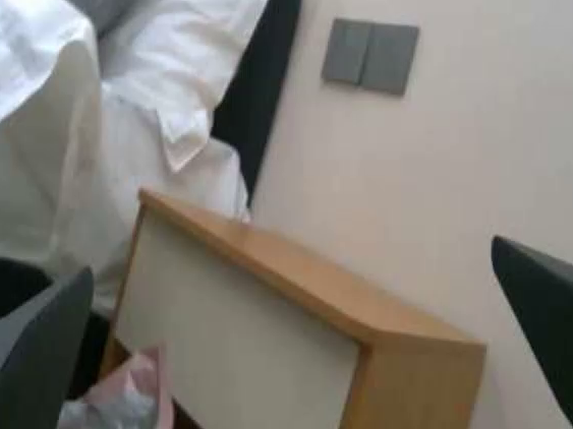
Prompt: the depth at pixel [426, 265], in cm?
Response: About 77.2 centimetres.

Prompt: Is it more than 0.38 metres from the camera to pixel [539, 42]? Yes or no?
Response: yes

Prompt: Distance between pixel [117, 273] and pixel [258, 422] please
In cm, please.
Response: About 33.4 centimetres.

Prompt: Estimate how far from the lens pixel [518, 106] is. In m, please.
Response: Estimated at 0.721 metres.

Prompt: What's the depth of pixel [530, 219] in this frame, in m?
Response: It's roughly 0.692 metres from the lens.

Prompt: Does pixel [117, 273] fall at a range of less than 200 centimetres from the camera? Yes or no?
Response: yes

